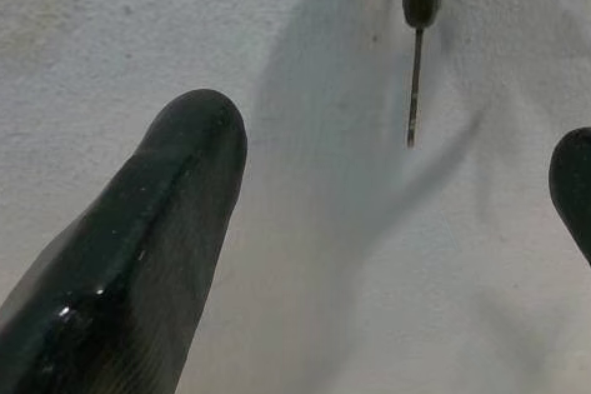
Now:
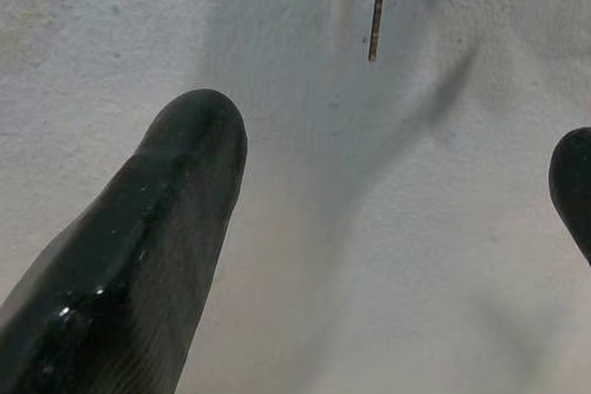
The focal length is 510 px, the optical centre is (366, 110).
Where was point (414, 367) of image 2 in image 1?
[420, 367]
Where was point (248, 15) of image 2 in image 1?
[258, 16]
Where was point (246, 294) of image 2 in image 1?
[254, 294]
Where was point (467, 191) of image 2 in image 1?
[474, 192]
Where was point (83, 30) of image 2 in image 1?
[95, 31]
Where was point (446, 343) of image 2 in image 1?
[453, 344]
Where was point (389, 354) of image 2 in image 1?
[395, 355]
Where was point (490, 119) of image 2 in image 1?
[497, 119]
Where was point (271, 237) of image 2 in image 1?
[279, 237]
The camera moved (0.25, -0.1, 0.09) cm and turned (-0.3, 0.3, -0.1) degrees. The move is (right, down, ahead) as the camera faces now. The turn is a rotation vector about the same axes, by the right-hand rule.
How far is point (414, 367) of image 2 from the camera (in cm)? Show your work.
In image 1: (420, 367)
Lens distortion: small
Corrected for the turn = (420, 367) rotated by (0.3, -0.3, 0.1) degrees = (417, 364)
Parallax in x = 417 - 414 = 3 px, too small to triangulate
Depth ≈ 35.9 cm
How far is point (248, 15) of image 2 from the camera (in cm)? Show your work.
In image 1: (258, 16)
Lens distortion: small
Corrected for the turn = (258, 16) rotated by (0.3, -0.3, 0.1) degrees = (255, 13)
Parallax in x = 255 - 248 = 7 px, too small to triangulate
Depth ≈ 18.3 cm
